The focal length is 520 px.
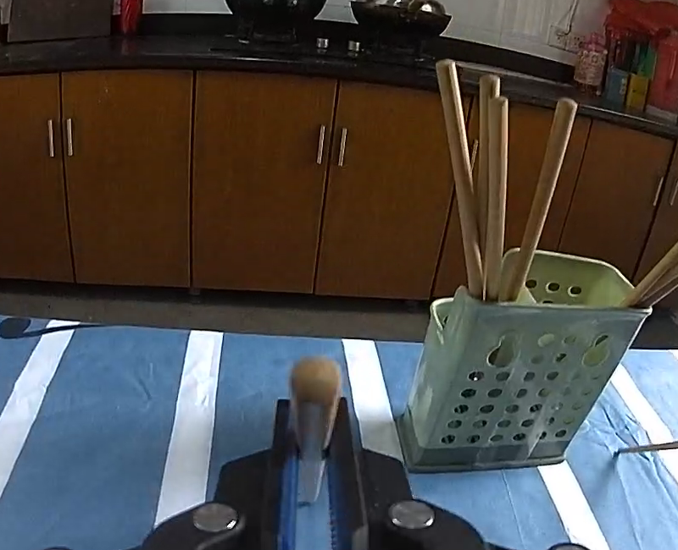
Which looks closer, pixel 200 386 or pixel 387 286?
pixel 200 386

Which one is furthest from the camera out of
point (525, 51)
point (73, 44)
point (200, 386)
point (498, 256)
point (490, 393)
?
point (525, 51)

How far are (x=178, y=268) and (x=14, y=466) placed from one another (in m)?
1.250

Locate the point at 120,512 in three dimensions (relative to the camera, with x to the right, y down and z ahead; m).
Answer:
(-0.125, 0.138, 0.260)

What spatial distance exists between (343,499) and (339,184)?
1357 millimetres

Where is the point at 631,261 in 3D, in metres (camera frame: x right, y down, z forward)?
(1.045, -0.056, 1.648)

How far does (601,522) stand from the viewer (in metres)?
0.293

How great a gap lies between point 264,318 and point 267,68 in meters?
0.718

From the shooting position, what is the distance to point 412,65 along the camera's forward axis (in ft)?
4.532

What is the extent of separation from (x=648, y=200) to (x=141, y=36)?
177.4 cm

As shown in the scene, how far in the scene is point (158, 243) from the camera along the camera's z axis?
1.431 metres

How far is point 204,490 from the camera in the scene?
288 mm

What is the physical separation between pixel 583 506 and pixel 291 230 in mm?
1230

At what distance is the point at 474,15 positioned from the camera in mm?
1717

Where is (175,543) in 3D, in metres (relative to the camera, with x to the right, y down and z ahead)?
(-0.024, 0.041, 0.068)

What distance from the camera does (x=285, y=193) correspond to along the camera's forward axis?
1406mm

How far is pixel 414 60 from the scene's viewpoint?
1.456m

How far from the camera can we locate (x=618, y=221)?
1562 mm

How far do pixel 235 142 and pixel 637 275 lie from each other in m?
1.449

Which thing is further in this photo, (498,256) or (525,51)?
(525,51)

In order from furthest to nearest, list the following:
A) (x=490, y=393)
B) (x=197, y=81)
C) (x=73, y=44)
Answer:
(x=73, y=44) > (x=197, y=81) > (x=490, y=393)

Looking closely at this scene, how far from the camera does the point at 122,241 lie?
1.413 m

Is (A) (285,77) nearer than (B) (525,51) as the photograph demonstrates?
Yes
